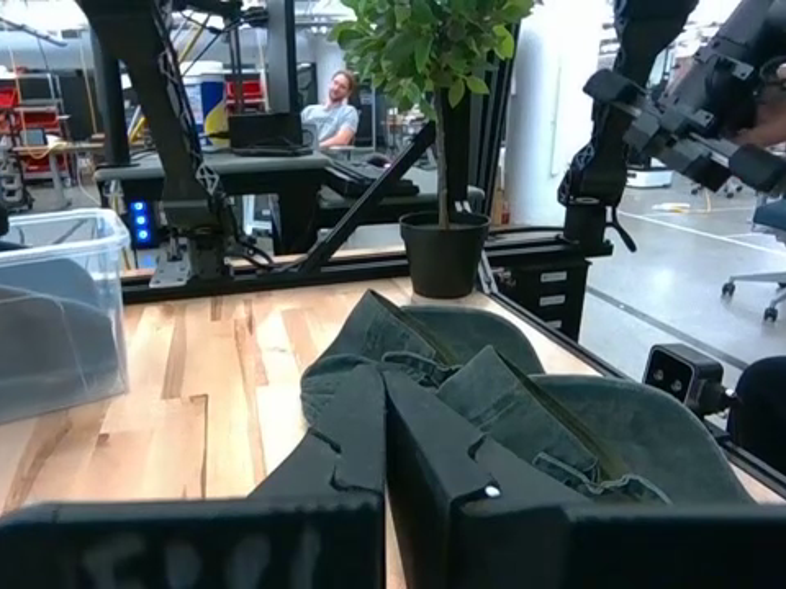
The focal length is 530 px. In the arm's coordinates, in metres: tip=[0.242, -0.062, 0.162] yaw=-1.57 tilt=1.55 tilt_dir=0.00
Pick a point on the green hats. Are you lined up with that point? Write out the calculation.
Green hats: at (531, 409)
Spot straight below the gripper: below the image
Gap right in the image ≈ 0.116 m
Gap up in the image ≈ 0.216 m
Image right, in the arm's axes = (cos(yaw), sin(yaw)) = (cos(-1.57), sin(-1.57)) = (0.001, -1.000)
Image up, in the arm's axes = (-sin(yaw), cos(yaw)) = (1.000, 0.001)
Move = gap right · image right + gap up · image up = 0.116 · (0.001, -1.000) + 0.216 · (1.000, 0.001) = (0.216, -0.116) m
Target = tip + move = (0.242, -0.062) + (0.216, -0.116) = (0.458, -0.178) m
Length of the move = √(0.216² + (-0.116)²) = 0.245 m
Lined up (within 0.02 m)? 0.245 ≥ 0.02, so no
